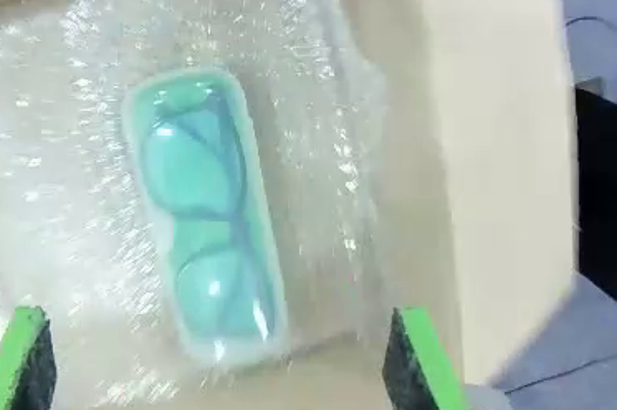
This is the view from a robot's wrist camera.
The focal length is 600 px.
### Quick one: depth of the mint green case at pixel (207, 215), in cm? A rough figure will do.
29 centimetres

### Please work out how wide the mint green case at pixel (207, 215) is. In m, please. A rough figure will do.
0.05 metres

